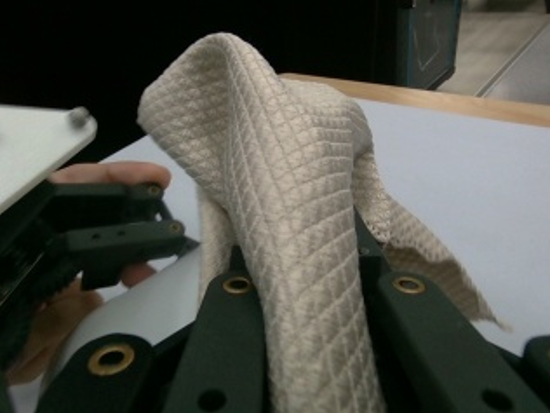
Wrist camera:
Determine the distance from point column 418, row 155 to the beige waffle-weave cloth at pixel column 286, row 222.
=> 12.4 in
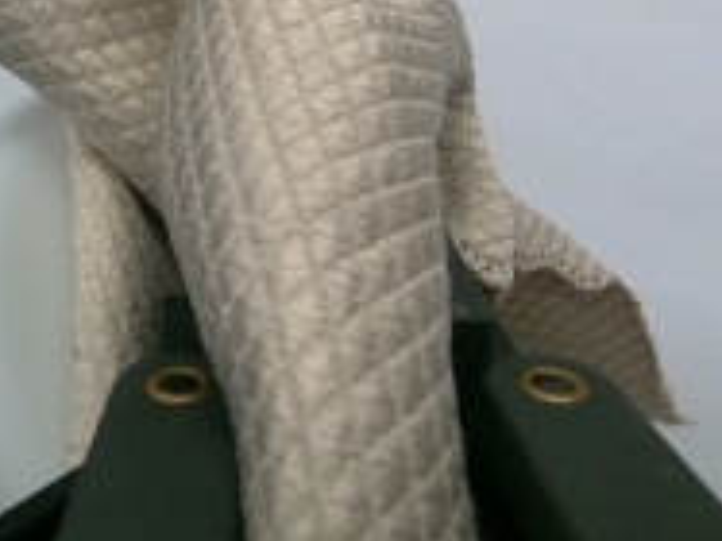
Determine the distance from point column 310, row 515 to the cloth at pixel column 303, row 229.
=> 0.9 in
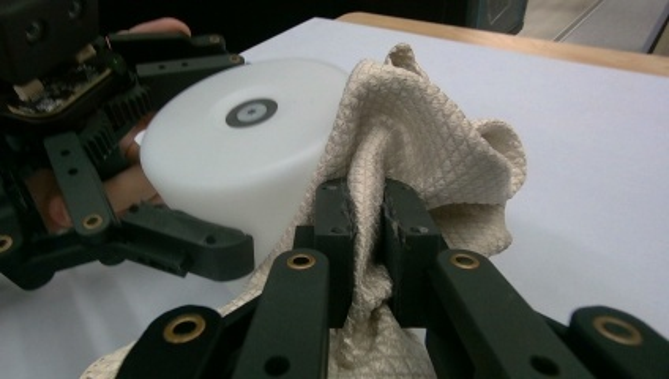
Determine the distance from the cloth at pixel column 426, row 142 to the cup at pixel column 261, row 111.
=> 2.2 in
